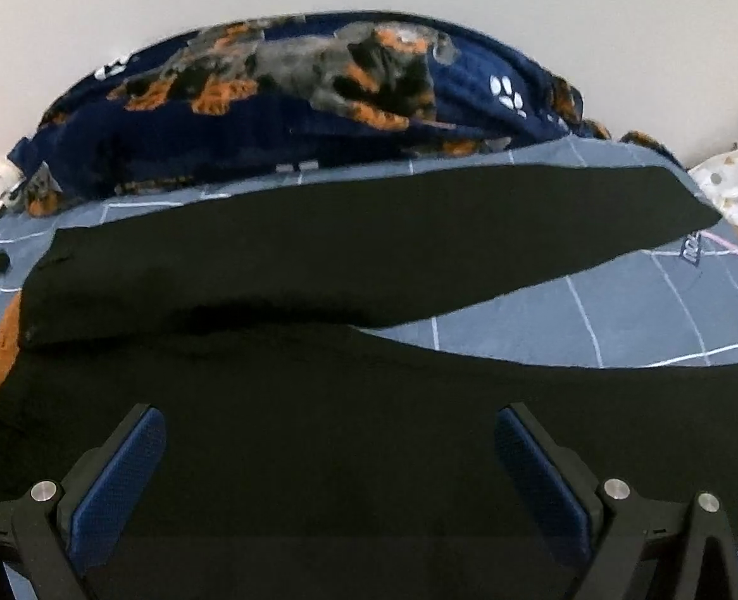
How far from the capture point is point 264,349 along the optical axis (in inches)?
9.80

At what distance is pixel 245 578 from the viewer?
0.509 ft

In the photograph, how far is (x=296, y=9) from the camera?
430 millimetres

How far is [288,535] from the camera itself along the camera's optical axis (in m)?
0.175

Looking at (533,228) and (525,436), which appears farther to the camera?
(533,228)

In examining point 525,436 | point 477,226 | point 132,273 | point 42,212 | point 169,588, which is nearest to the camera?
point 525,436

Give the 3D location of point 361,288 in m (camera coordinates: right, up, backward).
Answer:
(-0.006, 0.009, -0.287)

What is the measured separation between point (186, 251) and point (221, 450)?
167 mm

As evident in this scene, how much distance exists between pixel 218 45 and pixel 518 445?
548mm

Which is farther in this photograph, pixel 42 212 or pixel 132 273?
pixel 42 212

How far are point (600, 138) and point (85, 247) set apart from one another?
29.16 inches

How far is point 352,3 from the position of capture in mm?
429

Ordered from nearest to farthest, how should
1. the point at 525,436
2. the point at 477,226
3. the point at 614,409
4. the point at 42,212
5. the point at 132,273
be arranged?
the point at 525,436
the point at 614,409
the point at 132,273
the point at 477,226
the point at 42,212

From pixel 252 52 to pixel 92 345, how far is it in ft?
1.248

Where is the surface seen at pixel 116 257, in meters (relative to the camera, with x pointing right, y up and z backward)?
(-0.222, 0.038, -0.291)

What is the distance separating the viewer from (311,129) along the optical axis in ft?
1.266

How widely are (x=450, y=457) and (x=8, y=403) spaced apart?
0.347 meters

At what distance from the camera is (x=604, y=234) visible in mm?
343

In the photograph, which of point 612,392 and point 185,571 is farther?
point 612,392

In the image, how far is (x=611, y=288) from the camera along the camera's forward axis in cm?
29.8

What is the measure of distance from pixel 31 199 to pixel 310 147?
1.468 feet

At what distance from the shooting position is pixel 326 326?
0.849ft

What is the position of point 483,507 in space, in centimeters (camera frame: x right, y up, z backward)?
(6.4, -11.1, -18.3)
